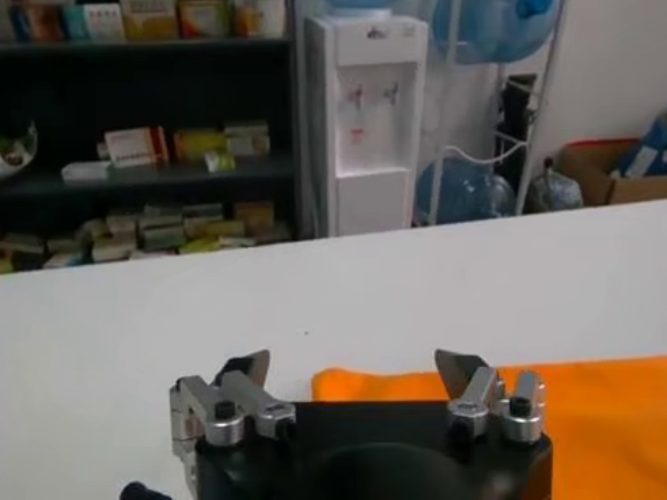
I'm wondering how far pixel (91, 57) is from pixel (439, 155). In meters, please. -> 1.121 m
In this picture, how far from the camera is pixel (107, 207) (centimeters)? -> 160.9 cm
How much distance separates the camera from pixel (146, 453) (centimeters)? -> 23.4 cm
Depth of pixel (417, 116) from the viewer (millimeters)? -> 1336 mm
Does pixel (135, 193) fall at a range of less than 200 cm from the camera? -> Yes
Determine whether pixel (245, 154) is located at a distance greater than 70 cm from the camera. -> Yes
